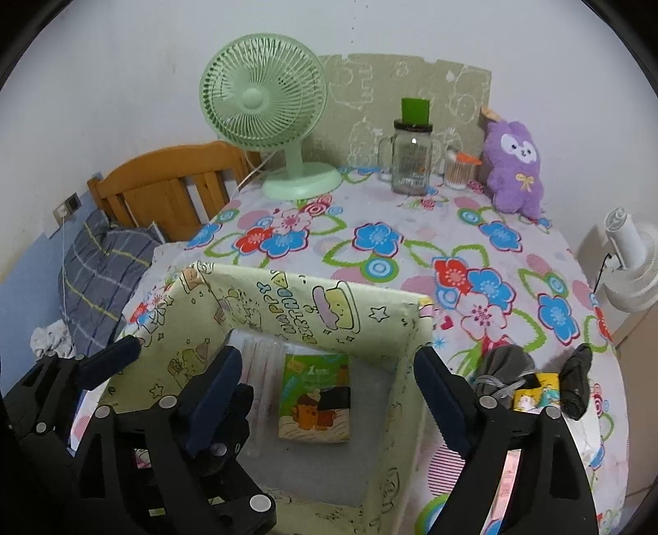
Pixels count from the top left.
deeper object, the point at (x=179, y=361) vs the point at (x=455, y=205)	The point at (x=455, y=205).
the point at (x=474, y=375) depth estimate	201 millimetres.
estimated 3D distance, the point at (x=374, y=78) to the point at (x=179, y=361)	593 millimetres.
